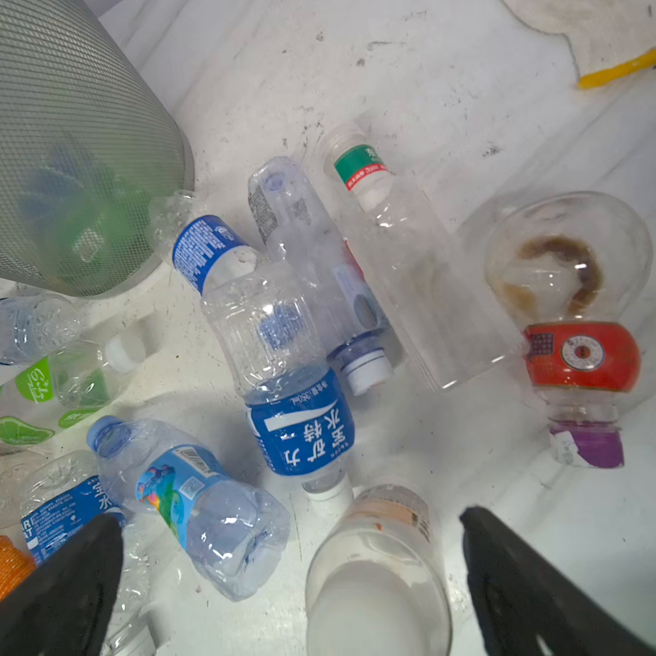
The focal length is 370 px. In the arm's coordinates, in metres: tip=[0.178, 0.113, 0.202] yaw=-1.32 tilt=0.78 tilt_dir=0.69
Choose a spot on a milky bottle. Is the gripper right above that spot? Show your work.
Milky bottle: at (379, 573)
Going straight down, the gripper lands at: (387, 449)
Error right in the image ≈ 0.014 m (as if seen from straight overhead; perspective puts the point's pixel left of the landing spot)
Error up in the image ≈ -0.027 m
Image right, in the arm's axes = (cos(yaw), sin(yaw)) = (cos(-1.32), sin(-1.32)) = (0.248, -0.969)
Image up, in the arm's axes = (-sin(yaw), cos(yaw)) = (0.969, 0.248)
Move = error right * image right + error up * image up = 0.014 * (0.248, -0.969) + (-0.027) * (0.969, 0.248) = (-0.023, -0.020) m
Goal = tip + move = (0.178, 0.113) + (-0.023, -0.020) = (0.155, 0.093) m
Distance to move = sqrt((-0.023)^2 + (-0.020)^2) = 0.030 m
Lined up (within 0.02 m)? 0.030 >= 0.02, so no
